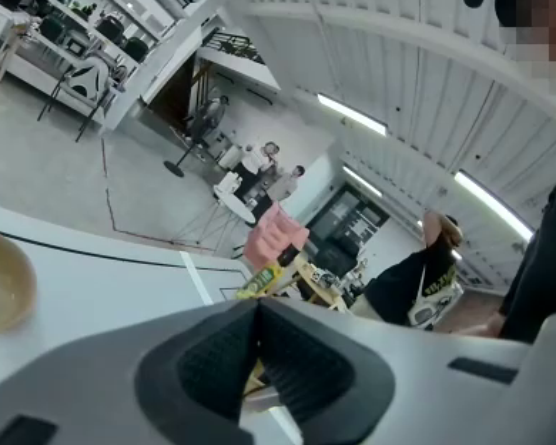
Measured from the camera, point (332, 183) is four hundred thirty-nine centimetres away.
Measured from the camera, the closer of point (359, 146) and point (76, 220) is point (76, 220).
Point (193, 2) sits five hundred nine centimetres from the camera.
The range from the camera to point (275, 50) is three hundred eight centimetres.
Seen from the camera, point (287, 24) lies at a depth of two hundred thirty-two centimetres.
